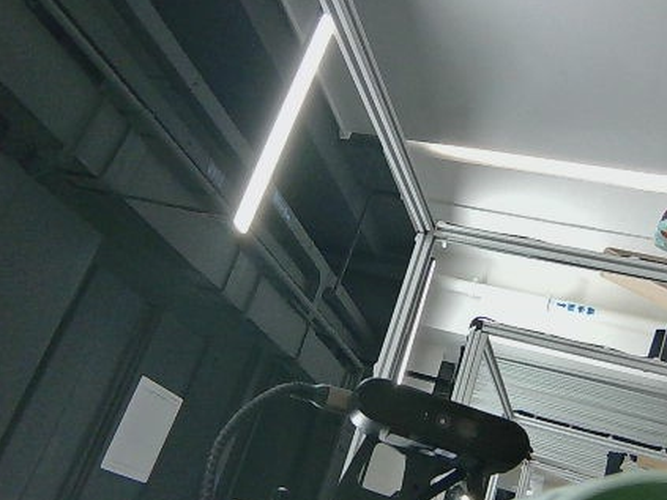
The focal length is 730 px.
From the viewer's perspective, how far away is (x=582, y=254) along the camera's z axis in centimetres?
136.9

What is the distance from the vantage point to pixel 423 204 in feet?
4.512

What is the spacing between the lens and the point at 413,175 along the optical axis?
1276 millimetres

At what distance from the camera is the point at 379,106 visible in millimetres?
1078

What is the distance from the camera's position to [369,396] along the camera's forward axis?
0.346m

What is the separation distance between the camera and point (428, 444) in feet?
1.123
